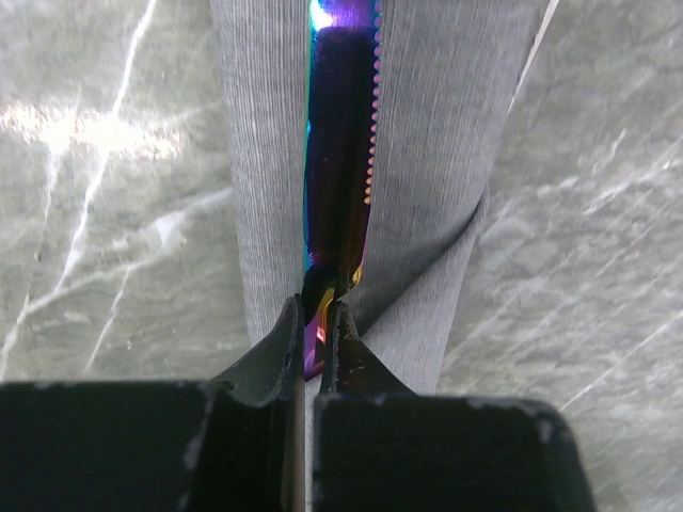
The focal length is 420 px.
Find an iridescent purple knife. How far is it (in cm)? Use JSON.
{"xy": [345, 26], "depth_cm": 11.0}
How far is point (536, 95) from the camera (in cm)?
15.1
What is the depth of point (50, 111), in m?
0.13
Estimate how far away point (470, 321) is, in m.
0.21
